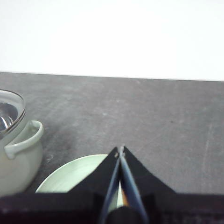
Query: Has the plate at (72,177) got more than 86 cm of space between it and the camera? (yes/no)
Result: no
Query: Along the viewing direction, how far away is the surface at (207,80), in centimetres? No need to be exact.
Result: 75 cm
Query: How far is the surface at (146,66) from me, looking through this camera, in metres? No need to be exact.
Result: 0.79 m
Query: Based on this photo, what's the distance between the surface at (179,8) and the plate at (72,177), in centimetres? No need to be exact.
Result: 60 cm
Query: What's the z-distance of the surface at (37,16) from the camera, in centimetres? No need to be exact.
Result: 82 cm
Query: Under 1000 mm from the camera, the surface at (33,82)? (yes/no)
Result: yes
